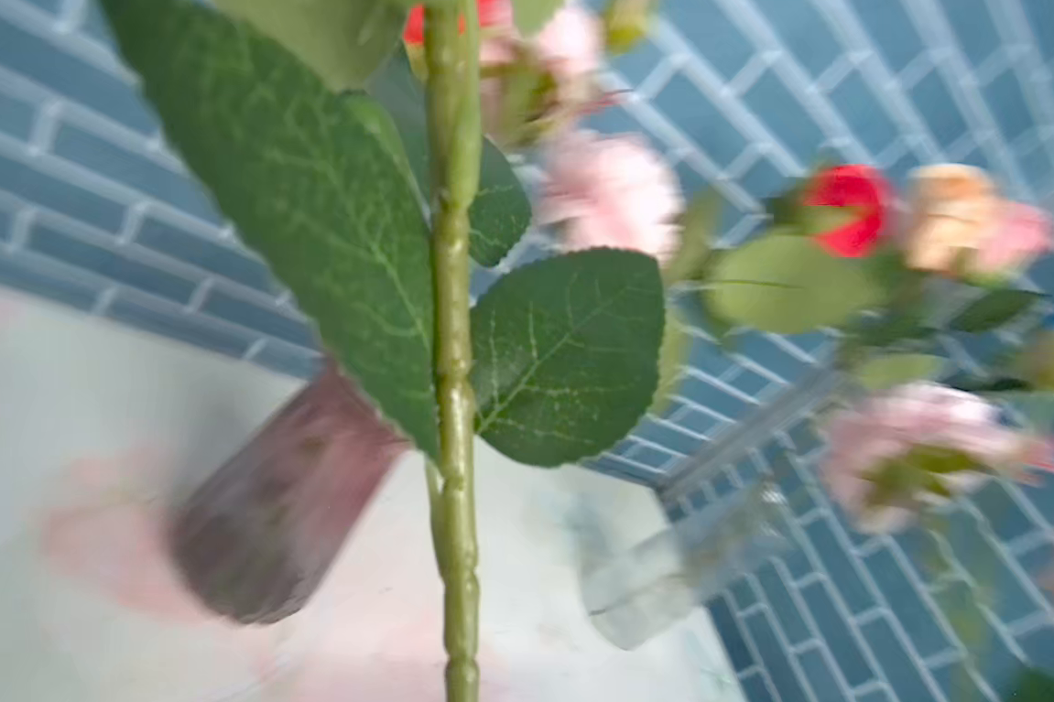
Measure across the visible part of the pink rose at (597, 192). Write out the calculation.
Real size ≈ 7.2 cm
Edges: (544, 186), (681, 202)
Apparent size = sqrt((681 - 544)^2 + (202 - 186)^2) = 138 px
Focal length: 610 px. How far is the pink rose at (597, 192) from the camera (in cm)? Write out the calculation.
Depth = focal length * real size / apparent size = 610 * 7.2 / 138 = 31.8 cm
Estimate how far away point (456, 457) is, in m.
0.09
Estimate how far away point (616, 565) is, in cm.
65.0
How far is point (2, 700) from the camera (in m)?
0.32
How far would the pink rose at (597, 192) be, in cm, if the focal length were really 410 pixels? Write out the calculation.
Depth = focal length * real size / apparent size = 410 * 7.2 / 138 = 21.4 cm
